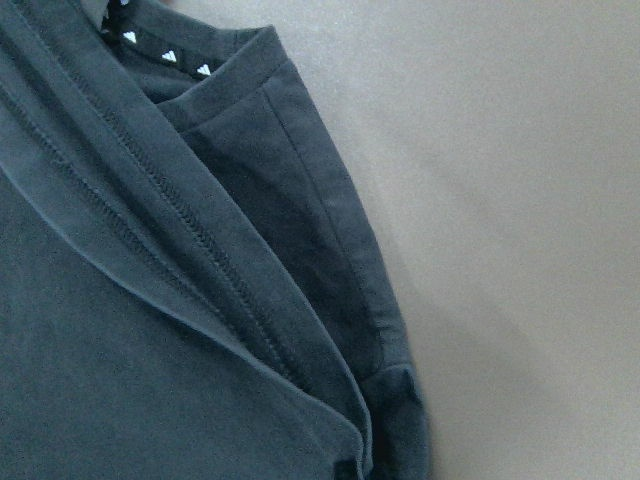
Query: Using depth, how far is the spot at <92, 282> from the spot at <466, 228>? (in mm) Answer in JSON.
Result: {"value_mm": 164}
Query: Range to the spot at <439, 69>? (in mm) Answer in JSON.
Result: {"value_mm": 193}
Query: What's the range from the camera to the spot at <213, 219>? (in mm) Answer in JSON.
Result: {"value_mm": 193}
Query: Find the depth of the spot at <466, 228>. (in mm) Answer in JSON.
Result: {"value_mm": 187}
Query: Tell me the distance from the viewpoint to the spot at <461, 31>. (in mm) Answer in JSON.
Result: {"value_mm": 193}
Query: Straight-line distance, the spot at <461, 31> to the spot at <439, 69>? (in mm) Answer in JSON.
Result: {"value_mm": 18}
Query: what depth is the spot at <179, 214> at
(in mm) Answer in JSON.
Result: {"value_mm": 194}
